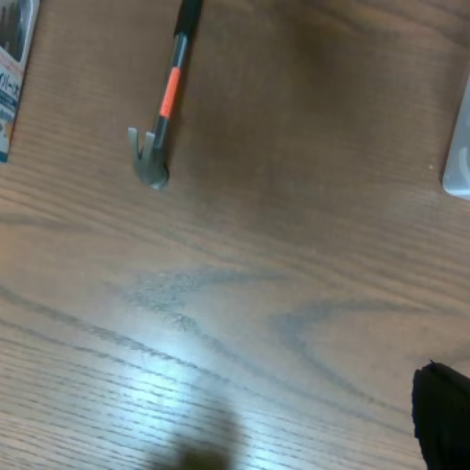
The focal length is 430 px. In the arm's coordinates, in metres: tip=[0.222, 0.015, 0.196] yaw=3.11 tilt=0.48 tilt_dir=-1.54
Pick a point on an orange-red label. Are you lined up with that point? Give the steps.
Orange-red label: at (176, 71)
Spot straight below the gripper: (211, 291)
Offset right in the picture: about -0.024 m
Offset up in the picture: about 0.147 m
Picture right, in the arm's axes = (cos(yaw), sin(yaw)) = (cos(3.11), sin(3.11)) = (-1.000, 0.032)
Picture up, in the arm's axes = (-sin(yaw), cos(yaw)) = (-0.032, -1.000)
Move = offset right * picture right + offset up * picture up = -0.024 * (-1.000, 0.032) + 0.147 * (-0.032, -1.000) = (0.019, -0.148) m
New position = tip + move = (0.222, 0.015) + (0.019, -0.148) = (0.241, -0.133) m
Length of the move = sqrt(0.019^2 + (-0.148)^2) = 0.149 m
Lined up (within 0.02 m)? 0.149 >= 0.02, so no
